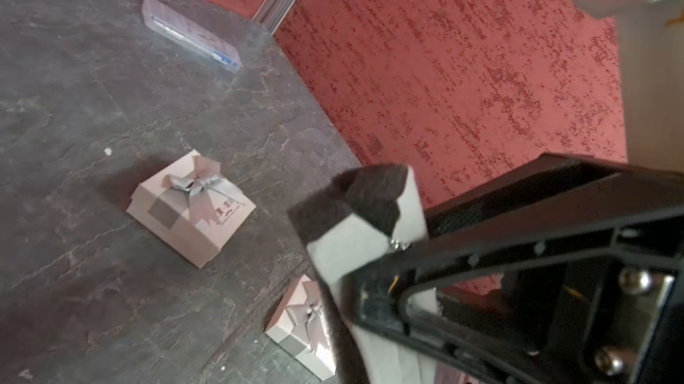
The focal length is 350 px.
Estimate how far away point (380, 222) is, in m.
0.08
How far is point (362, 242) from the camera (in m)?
0.08
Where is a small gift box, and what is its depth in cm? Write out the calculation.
Pixel: (188, 203)
Edge pixels: (162, 239), (219, 168)
Size in pixels = sqrt((219 - 162)^2 + (239 - 168)^2) = 91 px
Physical size: about 7.8 cm
Depth = focal length * physical size / size in pixels = 350 * 7.8 / 91 = 30.0 cm
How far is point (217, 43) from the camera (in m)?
0.49
